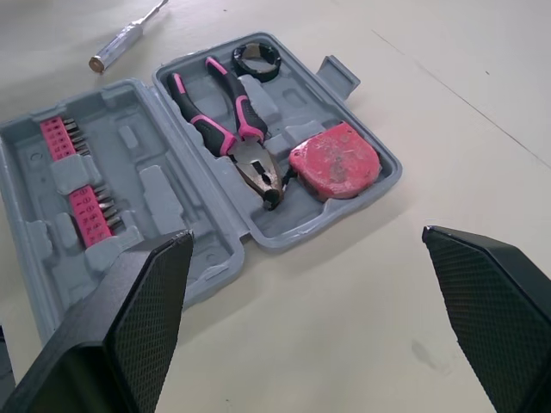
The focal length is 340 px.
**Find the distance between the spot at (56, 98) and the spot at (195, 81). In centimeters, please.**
It's about 12.6 centimeters.

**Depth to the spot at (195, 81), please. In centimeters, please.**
That's 30.3 centimeters.

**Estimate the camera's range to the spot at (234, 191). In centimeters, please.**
It's 23.7 centimeters away.

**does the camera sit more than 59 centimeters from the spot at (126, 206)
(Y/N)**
N

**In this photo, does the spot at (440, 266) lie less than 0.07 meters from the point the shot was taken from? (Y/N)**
N

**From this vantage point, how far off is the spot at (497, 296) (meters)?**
0.070 meters from the camera.

